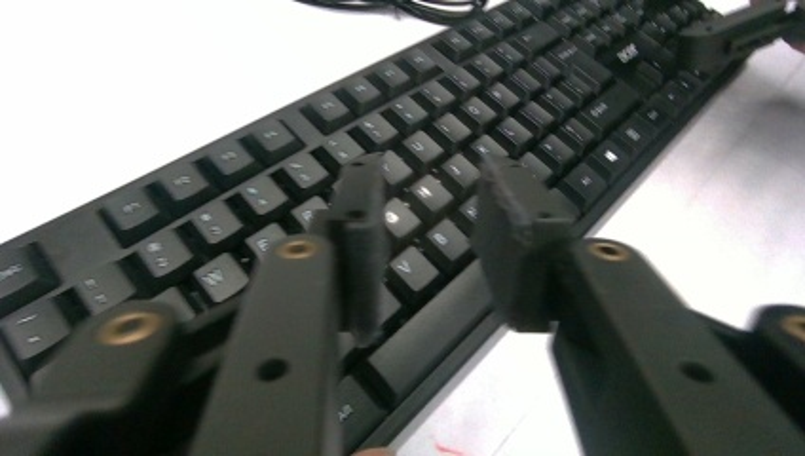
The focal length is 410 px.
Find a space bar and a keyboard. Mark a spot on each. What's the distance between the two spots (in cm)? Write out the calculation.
Space bar: pixel (418, 346), depth ≈ 13.5 cm
Keyboard: pixel (549, 86), depth ≈ 21.6 cm
Offset in the image plane ≈ 13.4 cm
Depth offset = 21.6 - 13.5 = 8.1 cm
Straight-line distance = √(offset in the image plane² + depth offset²) = √(13.4² + 8.1²) = 15.7 cm
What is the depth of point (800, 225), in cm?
21.8
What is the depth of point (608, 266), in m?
0.07
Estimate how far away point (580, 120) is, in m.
0.21
